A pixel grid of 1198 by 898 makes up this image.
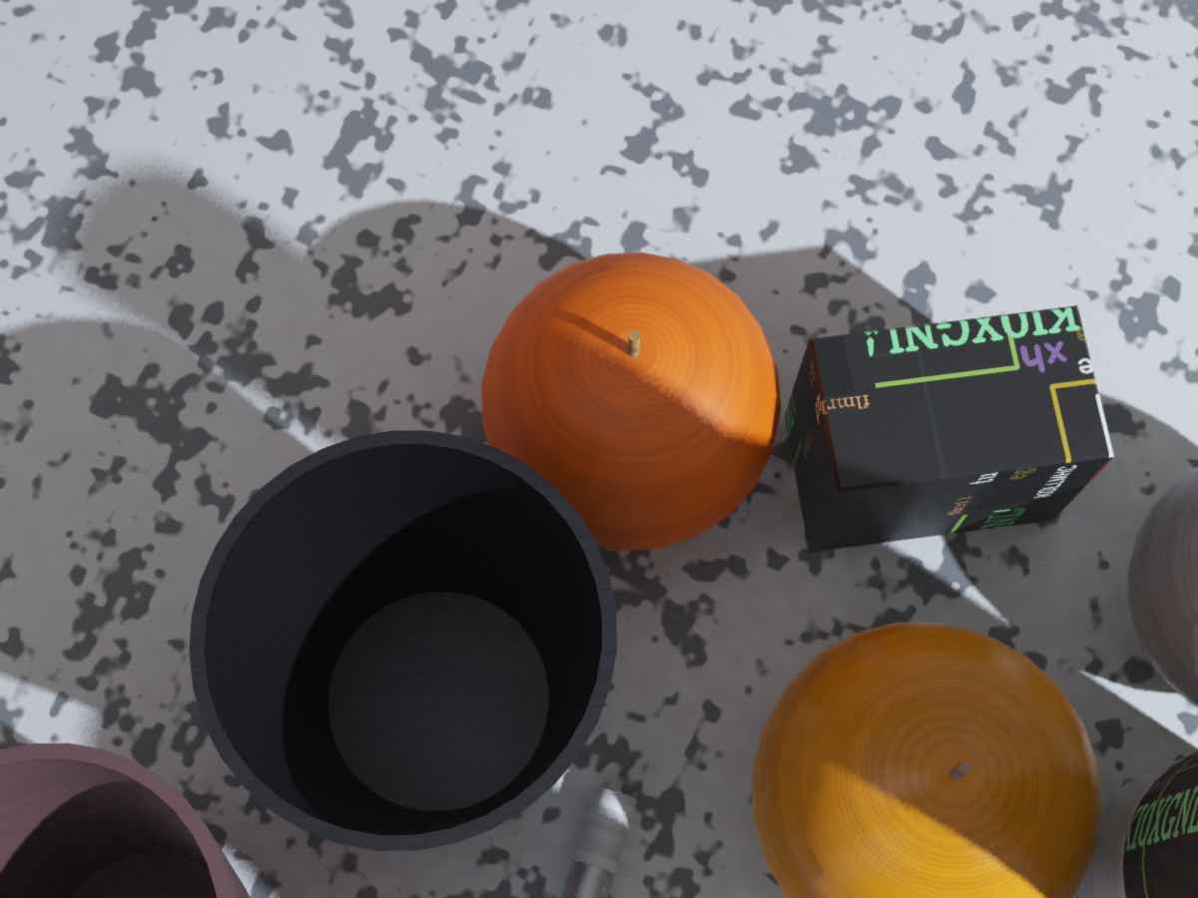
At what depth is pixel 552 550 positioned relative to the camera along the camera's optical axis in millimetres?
368

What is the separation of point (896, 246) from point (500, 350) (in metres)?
0.125

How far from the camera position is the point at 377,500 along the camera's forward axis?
37.6cm

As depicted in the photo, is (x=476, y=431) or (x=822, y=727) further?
(x=476, y=431)

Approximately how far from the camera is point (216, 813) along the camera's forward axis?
414mm

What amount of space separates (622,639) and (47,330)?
17.4cm

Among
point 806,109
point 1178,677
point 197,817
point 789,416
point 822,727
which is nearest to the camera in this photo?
point 197,817

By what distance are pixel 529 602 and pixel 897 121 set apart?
17.5cm

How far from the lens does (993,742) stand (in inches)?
13.78

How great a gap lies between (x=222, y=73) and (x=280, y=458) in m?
0.115

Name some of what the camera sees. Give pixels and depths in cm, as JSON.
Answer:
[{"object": "box", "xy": [944, 427], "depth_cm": 38.6}]

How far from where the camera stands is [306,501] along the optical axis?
1.187 feet

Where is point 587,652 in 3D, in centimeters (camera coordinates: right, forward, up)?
(-0.2, 36.0, -4.3)

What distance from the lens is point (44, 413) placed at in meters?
0.445

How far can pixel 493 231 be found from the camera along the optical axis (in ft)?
1.514

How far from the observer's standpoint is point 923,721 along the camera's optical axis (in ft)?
1.154

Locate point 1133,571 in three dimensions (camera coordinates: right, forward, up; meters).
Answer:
(0.125, 0.399, -0.029)

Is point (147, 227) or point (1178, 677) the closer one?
point (1178, 677)
